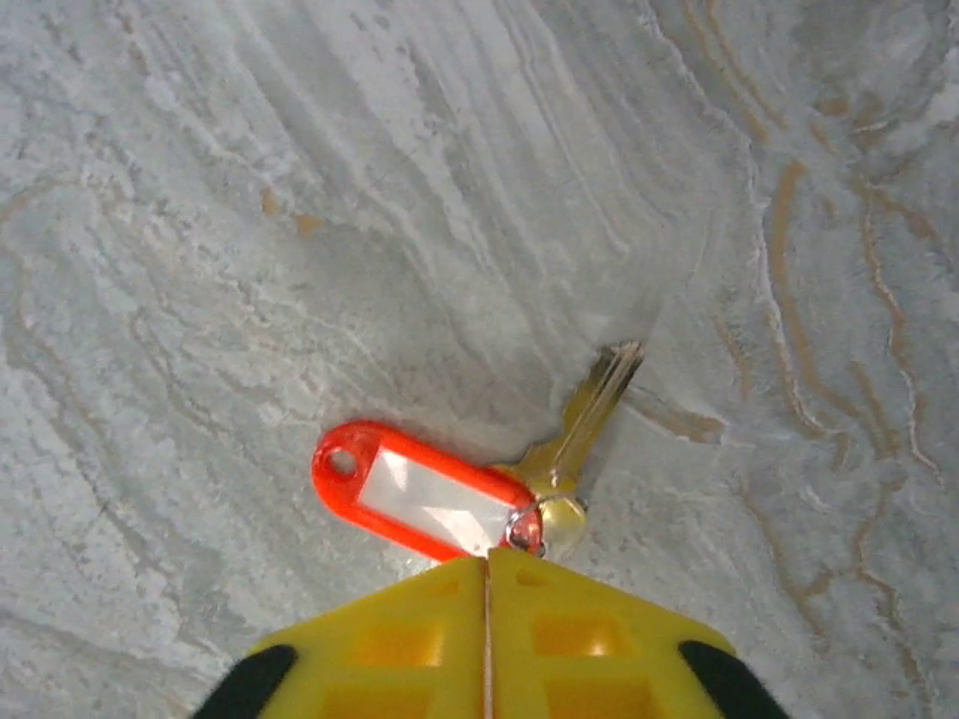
I need the distance from the fingertips to the key seen at [600, 406]. Answer in metres. Reply in plain English.
Distance from the claw tips to the key seen at [600, 406] is estimated at 0.040 metres.

